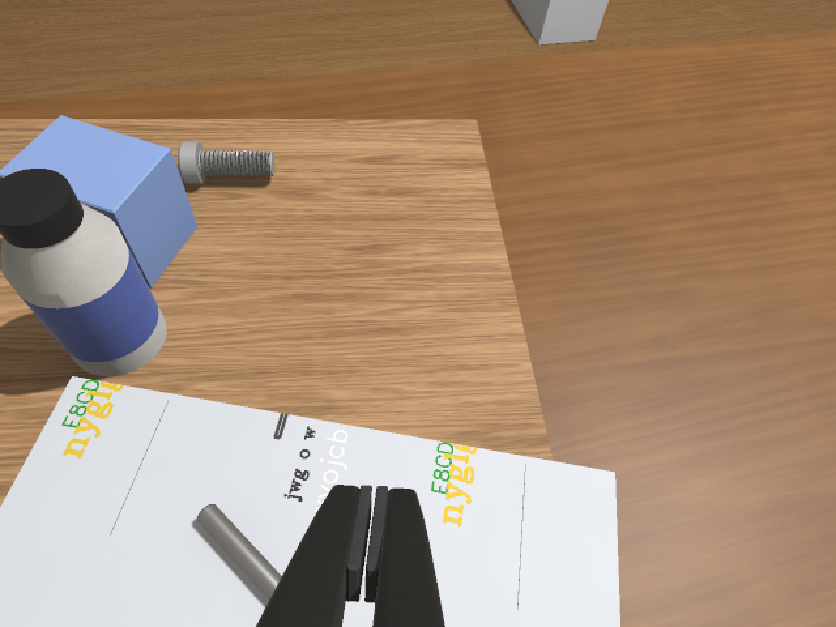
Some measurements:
pre-approach TCP alignment for the drill bit at <239, 549>:
left: 0.062 m, down: 0.089 m
hand move to the bolt at <221, 162>:
left: 0.115 m, up: 0.040 m, forward: 0.273 m
the box at <119, 186> approach depth from the fingertips:
0.192 m
fingertip-to-bottle at <77, 274> distance:
0.186 m
